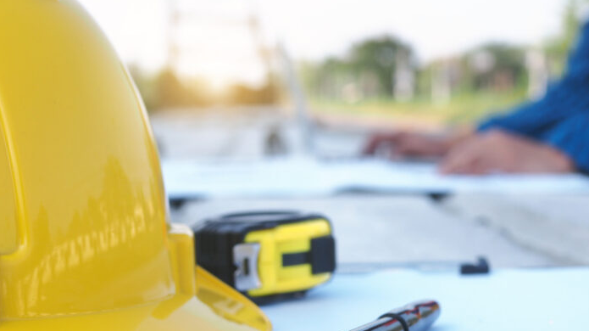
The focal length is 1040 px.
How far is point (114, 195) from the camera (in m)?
0.497
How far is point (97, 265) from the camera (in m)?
0.491
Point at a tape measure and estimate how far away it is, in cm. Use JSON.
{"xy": [268, 252], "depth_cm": 56.0}
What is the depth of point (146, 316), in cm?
49.8
